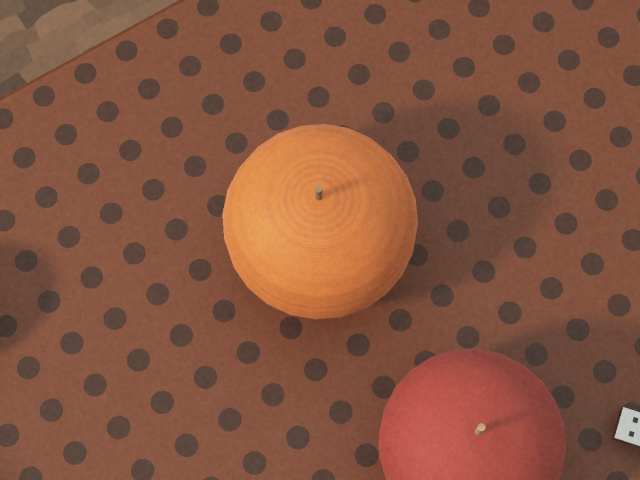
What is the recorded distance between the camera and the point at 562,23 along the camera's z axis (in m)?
0.598

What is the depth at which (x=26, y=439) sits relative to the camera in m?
0.560

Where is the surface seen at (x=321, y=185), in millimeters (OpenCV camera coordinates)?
(1, -18, 516)

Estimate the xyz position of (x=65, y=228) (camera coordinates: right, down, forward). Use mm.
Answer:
(-97, -4, 580)

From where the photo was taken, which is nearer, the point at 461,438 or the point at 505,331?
the point at 461,438

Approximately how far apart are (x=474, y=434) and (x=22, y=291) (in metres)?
0.185

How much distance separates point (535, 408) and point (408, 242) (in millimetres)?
73

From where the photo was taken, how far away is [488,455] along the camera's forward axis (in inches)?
19.61

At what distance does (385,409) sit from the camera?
52.5cm

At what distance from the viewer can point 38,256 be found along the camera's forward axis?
22.73 inches

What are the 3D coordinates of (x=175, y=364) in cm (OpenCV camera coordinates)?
(-5.4, 4.6, 56.6)

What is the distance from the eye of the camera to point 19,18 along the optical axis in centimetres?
141.9

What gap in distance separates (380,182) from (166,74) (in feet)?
0.386

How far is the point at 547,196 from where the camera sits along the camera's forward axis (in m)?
0.580

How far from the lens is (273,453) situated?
0.558 meters

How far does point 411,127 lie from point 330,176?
3.17 inches

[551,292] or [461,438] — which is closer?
[461,438]

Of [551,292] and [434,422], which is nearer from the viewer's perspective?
[434,422]

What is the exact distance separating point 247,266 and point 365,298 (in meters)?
0.043

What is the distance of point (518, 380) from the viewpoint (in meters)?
0.511

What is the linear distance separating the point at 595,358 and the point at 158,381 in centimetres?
16.2
